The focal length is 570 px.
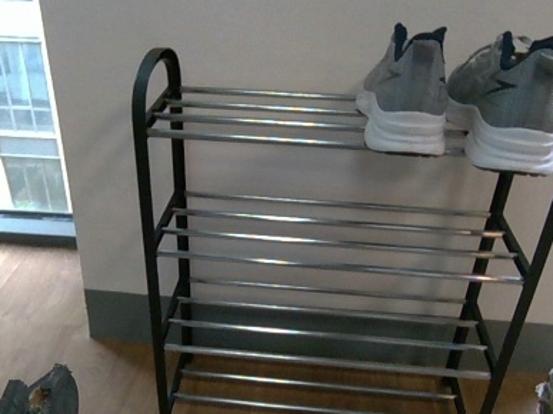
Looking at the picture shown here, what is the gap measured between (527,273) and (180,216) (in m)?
0.501

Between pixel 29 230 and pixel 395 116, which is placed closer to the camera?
pixel 395 116

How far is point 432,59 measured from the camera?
580mm

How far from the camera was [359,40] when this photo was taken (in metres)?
0.761

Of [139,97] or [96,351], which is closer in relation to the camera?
[139,97]

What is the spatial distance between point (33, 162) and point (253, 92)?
81.2 centimetres

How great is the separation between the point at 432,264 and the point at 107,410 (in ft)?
1.900

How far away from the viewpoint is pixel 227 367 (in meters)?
0.979

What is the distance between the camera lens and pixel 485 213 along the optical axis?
849mm

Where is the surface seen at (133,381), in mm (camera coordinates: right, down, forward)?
(-247, 302, 951)

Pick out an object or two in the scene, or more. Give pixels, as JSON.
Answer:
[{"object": "rack", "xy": [317, 221]}]

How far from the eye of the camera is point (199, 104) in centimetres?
72.8

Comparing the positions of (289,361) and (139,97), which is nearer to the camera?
(139,97)

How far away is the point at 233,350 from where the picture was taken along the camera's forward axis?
0.993m

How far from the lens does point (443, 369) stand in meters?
0.927

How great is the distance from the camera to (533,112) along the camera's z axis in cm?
56.1

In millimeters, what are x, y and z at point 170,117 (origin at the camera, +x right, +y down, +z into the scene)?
(-121, -101, 661)

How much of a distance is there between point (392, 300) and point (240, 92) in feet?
1.454
